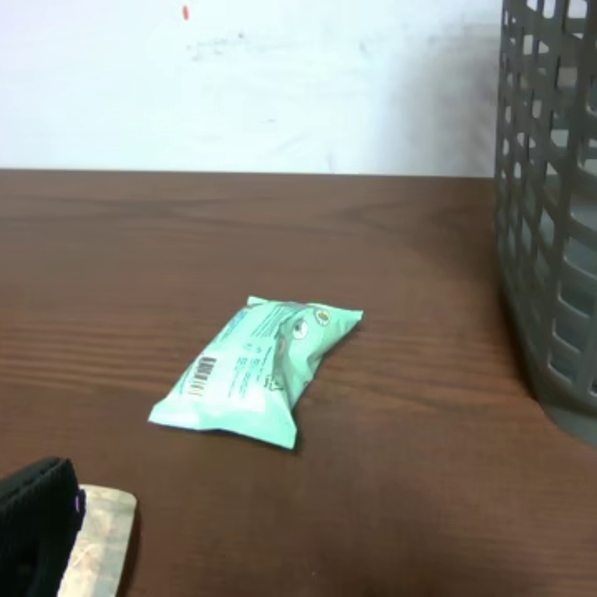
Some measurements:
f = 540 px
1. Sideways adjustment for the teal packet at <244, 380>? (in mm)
left by 49
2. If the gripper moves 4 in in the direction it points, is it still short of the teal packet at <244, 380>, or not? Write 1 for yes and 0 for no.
1
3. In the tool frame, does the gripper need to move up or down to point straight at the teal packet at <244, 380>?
down
